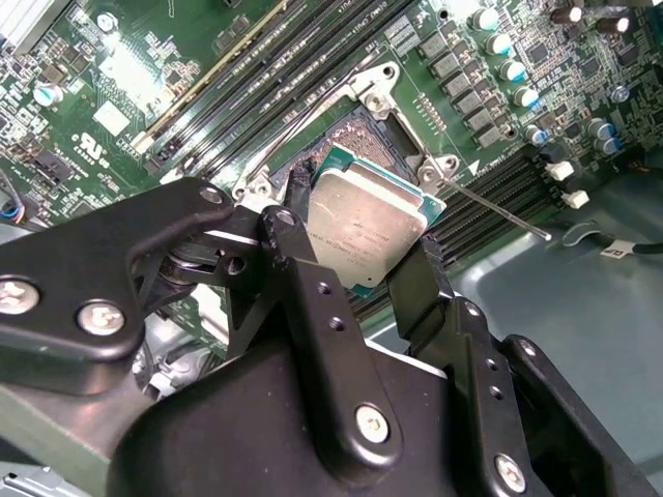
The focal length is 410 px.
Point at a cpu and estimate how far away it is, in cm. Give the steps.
Position in the image: (363, 224)
Opposite edges: (309, 193), (406, 251)
Size in pixels = √((406 − 309)² + (251 − 193)²) = 113 px
True size ≈ 4.1 cm
Distance from the camera = focal length × true size / size in pixels = 410 × 4.1 / 113 = 14.9 cm
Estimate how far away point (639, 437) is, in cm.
13.6
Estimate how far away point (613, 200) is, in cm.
21.0
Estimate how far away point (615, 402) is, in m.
0.147
